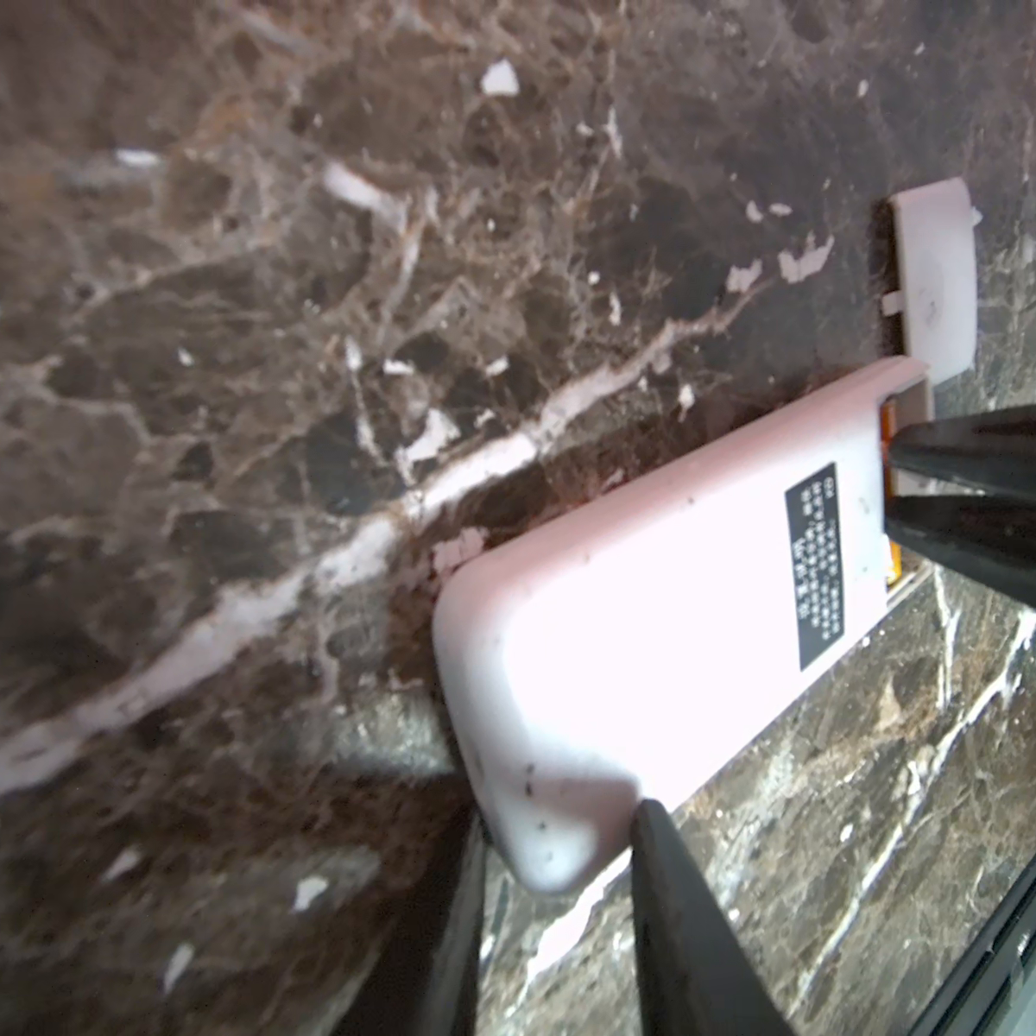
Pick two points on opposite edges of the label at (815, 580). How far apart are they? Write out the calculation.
Actual size ≈ 3.5 cm
Opposite edges: (810, 476), (820, 654)
Size in pixels = √((820 - 810)² + (654 - 476)²) = 178 px
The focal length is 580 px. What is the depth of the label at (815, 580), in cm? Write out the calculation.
Distance from the camera = focal length · actual size / size in pixels = 580 · 3.5 / 178 = 11.4 cm
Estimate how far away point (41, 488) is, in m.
0.06
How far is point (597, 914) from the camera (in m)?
0.12
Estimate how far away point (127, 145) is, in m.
0.06
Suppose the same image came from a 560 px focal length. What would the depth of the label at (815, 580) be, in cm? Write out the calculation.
Distance from the camera = focal length · actual size / size in pixels = 560 · 3.5 / 178 = 11.0 cm
